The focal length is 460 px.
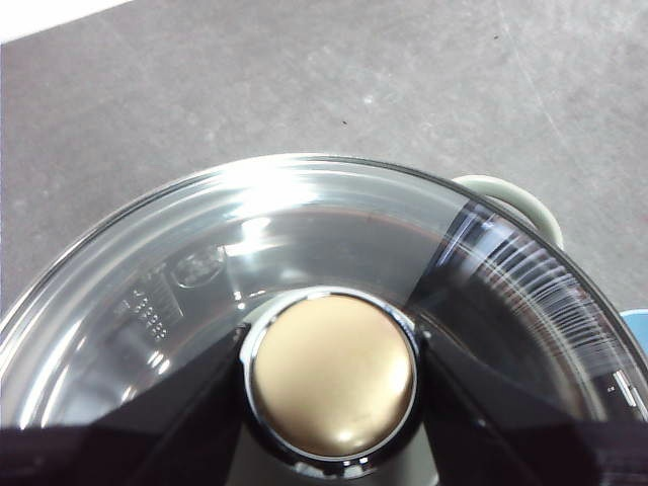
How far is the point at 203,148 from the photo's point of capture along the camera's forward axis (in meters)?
0.401

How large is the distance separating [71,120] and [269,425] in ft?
1.346

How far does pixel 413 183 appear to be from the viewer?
0.185 m

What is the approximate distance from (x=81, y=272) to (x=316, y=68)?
366 millimetres

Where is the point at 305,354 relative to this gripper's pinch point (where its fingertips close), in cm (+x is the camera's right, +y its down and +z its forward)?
(-0.7, -0.5, -2.3)

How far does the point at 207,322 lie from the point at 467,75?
40.4 centimetres

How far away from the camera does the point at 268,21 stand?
1.658 ft

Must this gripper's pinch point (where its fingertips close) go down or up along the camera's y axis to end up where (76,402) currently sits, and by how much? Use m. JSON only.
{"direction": "down", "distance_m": 0.024}

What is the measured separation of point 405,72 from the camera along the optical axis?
0.472 m

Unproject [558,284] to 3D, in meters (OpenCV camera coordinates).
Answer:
(0.082, 0.015, 0.167)

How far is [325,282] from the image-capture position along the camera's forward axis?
19.1 centimetres

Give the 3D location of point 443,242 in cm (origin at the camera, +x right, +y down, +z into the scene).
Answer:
(4.4, 0.0, 18.1)

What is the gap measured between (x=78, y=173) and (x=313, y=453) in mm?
367

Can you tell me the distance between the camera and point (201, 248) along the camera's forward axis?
0.591 ft

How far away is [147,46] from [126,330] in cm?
39.6

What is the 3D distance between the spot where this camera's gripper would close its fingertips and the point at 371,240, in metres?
0.073

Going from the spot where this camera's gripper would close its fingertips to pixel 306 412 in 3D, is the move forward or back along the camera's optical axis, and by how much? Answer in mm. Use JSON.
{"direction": "back", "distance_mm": 29}

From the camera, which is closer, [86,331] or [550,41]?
[86,331]

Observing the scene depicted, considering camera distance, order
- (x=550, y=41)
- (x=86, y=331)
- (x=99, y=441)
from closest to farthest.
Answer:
(x=99, y=441) → (x=86, y=331) → (x=550, y=41)

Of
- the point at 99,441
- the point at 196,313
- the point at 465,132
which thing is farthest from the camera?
the point at 465,132

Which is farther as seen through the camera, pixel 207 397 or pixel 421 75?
pixel 421 75

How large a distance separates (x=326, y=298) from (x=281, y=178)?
88 millimetres

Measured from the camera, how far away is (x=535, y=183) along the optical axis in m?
0.402

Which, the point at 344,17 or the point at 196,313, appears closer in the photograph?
the point at 196,313

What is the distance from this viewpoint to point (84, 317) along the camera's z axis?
0.161 meters

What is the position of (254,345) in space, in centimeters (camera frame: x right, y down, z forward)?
(-1.7, 2.3, 10.5)

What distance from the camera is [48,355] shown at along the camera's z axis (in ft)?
0.505
